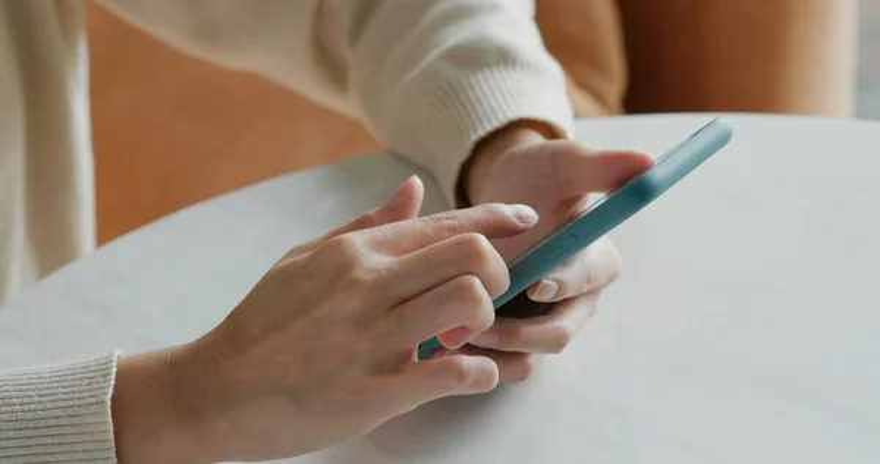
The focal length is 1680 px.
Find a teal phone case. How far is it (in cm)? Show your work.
Position in the image: (606, 215)
Opposite edges: (418, 353), (729, 127)
Apparent span = √((729 − 418)² + (353 − 127)²) = 384 px
Real span ≈ 14.3 cm
Distance = focal length × real span ÷ apparent span = 1680 × 14.3 ÷ 384 = 62.6 cm
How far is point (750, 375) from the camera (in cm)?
66.5
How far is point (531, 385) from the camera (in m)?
0.67
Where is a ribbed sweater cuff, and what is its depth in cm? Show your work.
Position in the image: (490, 113)
Opposite edges: (427, 144), (563, 81)
Apparent span = √((563 − 427)² + (144 − 81)²) = 150 px
Real span ≈ 7.2 cm
Distance = focal length × real span ÷ apparent span = 1680 × 7.2 ÷ 150 = 80.6 cm
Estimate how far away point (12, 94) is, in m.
0.91
